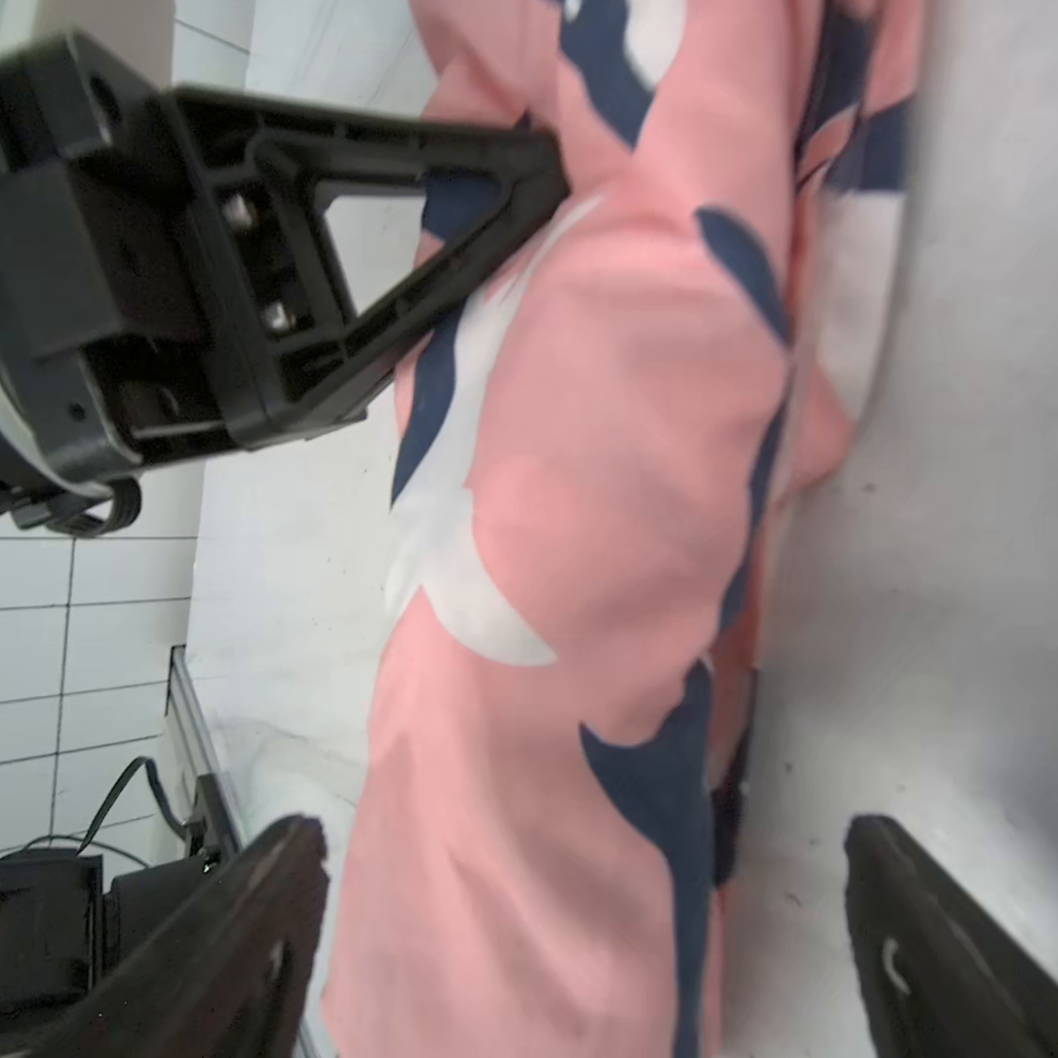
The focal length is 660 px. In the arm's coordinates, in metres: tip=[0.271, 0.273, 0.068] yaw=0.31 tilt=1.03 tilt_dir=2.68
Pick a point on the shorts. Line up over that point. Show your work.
Shorts: pixel (586, 417)
Spot straight below the gripper: (802, 789)
Gap right in the picture ~ 0.001 m
Gap up in the picture ~ 0.061 m
Picture right, in the arm's axes = (cos(yaw), sin(yaw)) = (cos(0.31), sin(0.31)) = (0.952, 0.305)
Picture up, in the arm's axes = (-sin(yaw), cos(yaw)) = (-0.305, 0.952)
Move = gap right * picture right + gap up * picture up = 0.001 * (0.952, 0.305) + 0.061 * (-0.305, 0.952) = (-0.018, 0.058) m
New position = tip + move = (0.271, 0.273) + (-0.018, 0.058) = (0.253, 0.331) m
Length of the move = sqrt((-0.018)**2 + 0.058**2) = 0.061 m
Lined up before moving (within 0.02 m)? 0.061 >= 0.02, so no
